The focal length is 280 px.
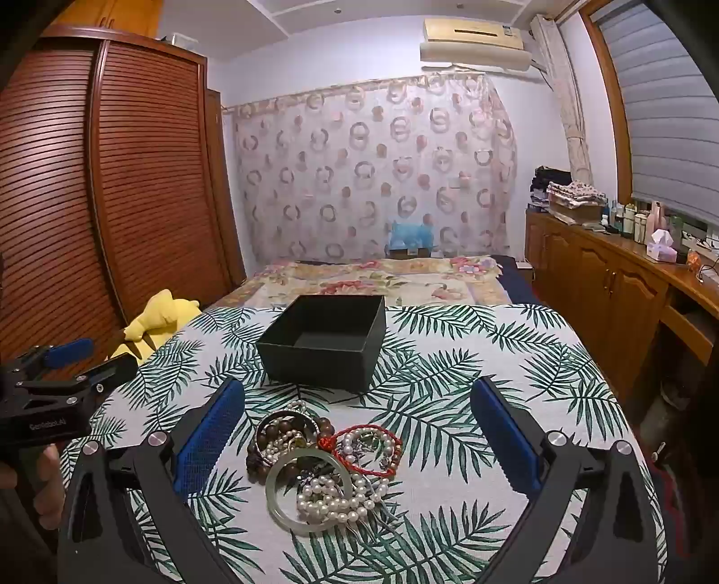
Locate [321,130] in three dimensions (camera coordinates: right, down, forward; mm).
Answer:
(-280, -1362, 1864)

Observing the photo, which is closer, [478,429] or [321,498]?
[321,498]

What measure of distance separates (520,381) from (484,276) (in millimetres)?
1109

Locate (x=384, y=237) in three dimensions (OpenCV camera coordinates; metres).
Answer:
(0.215, -0.522, 2.175)

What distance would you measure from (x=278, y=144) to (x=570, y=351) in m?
2.353

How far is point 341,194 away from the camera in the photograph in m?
2.075

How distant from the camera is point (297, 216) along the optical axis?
2.196 metres

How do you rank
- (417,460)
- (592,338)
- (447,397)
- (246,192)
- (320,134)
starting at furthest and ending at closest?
1. (246,192)
2. (320,134)
3. (592,338)
4. (447,397)
5. (417,460)

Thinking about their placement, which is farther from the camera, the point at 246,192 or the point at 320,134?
the point at 246,192

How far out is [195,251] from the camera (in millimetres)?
1179

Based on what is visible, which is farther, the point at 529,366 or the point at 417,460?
the point at 529,366

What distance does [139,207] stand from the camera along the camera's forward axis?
0.803 metres

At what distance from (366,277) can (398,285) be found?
0.192 meters

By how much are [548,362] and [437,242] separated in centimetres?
194.8

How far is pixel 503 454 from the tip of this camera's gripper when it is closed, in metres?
0.075

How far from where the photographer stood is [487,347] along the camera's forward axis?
32.6 cm

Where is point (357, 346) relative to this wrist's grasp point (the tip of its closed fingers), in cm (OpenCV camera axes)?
(-0.2, 2.2, 23.9)

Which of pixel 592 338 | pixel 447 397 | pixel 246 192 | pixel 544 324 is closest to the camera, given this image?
pixel 447 397

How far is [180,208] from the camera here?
1.047 metres

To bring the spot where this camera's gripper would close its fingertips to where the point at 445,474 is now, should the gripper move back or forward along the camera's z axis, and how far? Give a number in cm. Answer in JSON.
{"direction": "forward", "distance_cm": 5.8}

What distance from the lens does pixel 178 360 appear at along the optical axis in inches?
14.89

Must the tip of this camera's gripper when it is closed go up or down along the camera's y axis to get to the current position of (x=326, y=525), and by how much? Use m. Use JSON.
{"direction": "down", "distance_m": 0.122}

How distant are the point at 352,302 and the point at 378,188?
6.136 ft

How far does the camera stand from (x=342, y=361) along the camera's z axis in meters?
0.276

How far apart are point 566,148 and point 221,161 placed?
2.880 metres

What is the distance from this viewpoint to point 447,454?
20.4 cm

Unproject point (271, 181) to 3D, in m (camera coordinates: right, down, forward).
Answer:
(-0.726, -1.021, 2.095)
